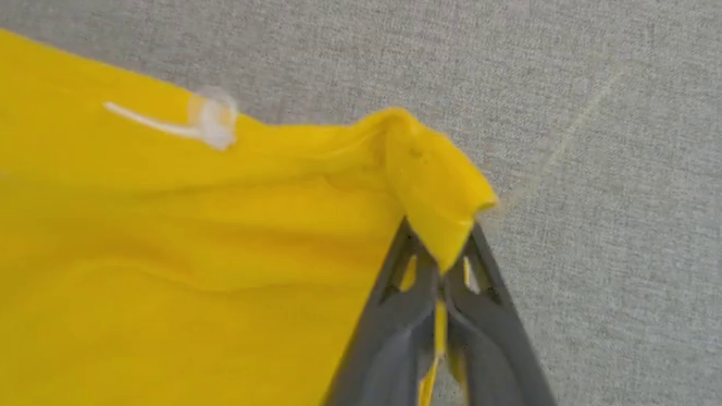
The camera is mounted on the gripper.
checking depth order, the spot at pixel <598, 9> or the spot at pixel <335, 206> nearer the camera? the spot at pixel <335, 206>
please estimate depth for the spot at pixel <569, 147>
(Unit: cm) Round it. ~17 cm
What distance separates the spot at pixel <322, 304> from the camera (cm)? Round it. ~16 cm
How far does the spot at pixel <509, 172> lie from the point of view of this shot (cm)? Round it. ~17 cm
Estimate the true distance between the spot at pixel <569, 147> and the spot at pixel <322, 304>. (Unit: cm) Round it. ~9 cm
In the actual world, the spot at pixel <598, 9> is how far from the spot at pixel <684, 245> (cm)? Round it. ~8 cm
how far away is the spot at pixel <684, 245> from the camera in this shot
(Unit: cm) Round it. ~16 cm
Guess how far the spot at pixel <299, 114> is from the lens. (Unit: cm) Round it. ~17 cm
